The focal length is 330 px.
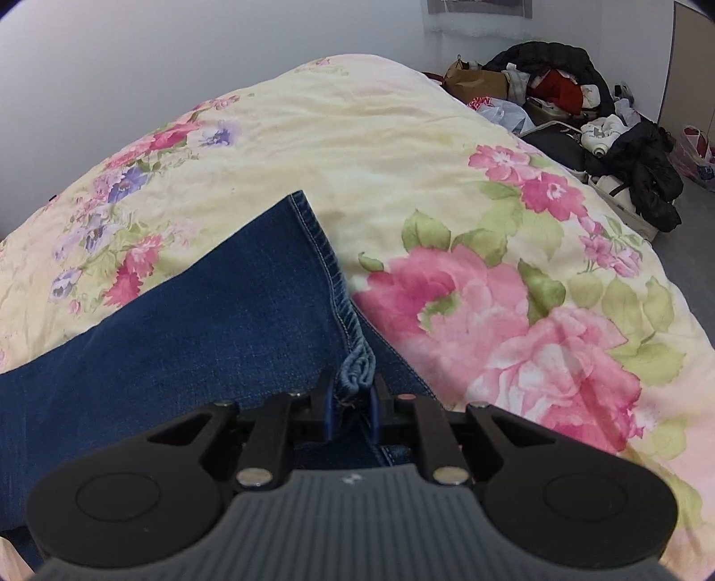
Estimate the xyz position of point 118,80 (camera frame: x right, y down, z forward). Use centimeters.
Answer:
(-121.5, -113.1, 110.7)

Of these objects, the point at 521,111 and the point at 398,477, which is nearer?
the point at 398,477

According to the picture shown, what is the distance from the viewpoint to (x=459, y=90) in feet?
4.746

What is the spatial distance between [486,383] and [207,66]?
182.2cm

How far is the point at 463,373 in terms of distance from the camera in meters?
0.193

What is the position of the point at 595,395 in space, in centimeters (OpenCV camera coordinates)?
(15.4, 6.1, 16.7)

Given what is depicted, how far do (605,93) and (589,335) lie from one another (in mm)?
2057

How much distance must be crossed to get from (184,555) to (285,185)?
1.118ft

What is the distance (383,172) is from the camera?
31.4 centimetres

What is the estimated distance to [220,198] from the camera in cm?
34.3

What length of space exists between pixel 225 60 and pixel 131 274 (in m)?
1.569

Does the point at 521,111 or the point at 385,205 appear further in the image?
the point at 521,111

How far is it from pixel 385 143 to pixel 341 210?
0.402 ft

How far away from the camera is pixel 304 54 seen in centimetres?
137.1

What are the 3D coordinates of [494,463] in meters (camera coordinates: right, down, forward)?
(0.031, 0.036, 0.062)

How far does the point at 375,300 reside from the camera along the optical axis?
0.236m

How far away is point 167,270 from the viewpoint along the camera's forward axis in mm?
297

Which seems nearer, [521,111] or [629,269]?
[629,269]

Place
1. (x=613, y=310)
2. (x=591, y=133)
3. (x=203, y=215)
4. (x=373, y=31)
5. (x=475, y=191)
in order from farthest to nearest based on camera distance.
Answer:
(x=373, y=31) > (x=591, y=133) > (x=203, y=215) > (x=475, y=191) > (x=613, y=310)

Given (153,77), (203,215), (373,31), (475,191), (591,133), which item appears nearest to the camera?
(475,191)

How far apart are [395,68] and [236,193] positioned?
0.411 meters

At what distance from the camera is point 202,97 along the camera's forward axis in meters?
1.377

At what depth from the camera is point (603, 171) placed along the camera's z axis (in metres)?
0.988
